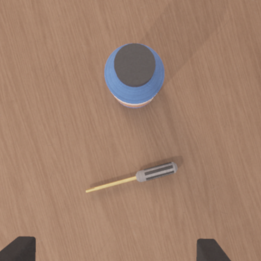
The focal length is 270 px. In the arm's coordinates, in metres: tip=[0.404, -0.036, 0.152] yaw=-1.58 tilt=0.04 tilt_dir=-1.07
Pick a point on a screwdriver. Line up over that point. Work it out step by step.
Screwdriver: at (143, 175)
Spot straight below the gripper: (127, 171)
Error right in the picture ~ 0.018 m
Error up in the picture ~ -0.002 m
Picture right, in the arm's axes = (cos(yaw), sin(yaw)) = (cos(-1.58), sin(-1.58)) = (-0.009, -1.000)
Picture up, in the arm's axes = (-sin(yaw), cos(yaw)) = (1.000, -0.009)
Move = error right * picture right + error up * picture up = 0.018 * (-0.009, -1.000) + (-0.002) * (1.000, -0.009) = (-0.002, -0.018) m
Goal = tip + move = (0.404, -0.036) + (-0.002, -0.018) = (0.402, -0.054) m
Length of the move = sqrt((-0.002)**2 + (-0.018)**2) = 0.018 m
Lined up before the move (within 0.02 m)? 0.018 < 0.02, so yes
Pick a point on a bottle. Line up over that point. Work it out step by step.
Bottle: at (134, 74)
Spot straight below the gripper: (127, 171)
Error right in the picture ~ 0.006 m
Error up in the picture ~ 0.090 m
Picture right, in the arm's axes = (cos(yaw), sin(yaw)) = (cos(-1.58), sin(-1.58)) = (-0.009, -1.000)
Picture up, in the arm's axes = (-sin(yaw), cos(yaw)) = (1.000, -0.009)
Move = error right * picture right + error up * picture up = 0.006 * (-0.009, -1.000) + 0.090 * (1.000, -0.009) = (0.090, -0.007) m
Goal = tip + move = (0.404, -0.036) + (0.090, -0.007) = (0.494, -0.043) m
Length of the move = sqrt(0.090**2 + (-0.007)**2) = 0.090 m
Lined up before the move (within 0.02 m)? 0.090 >= 0.02, so no
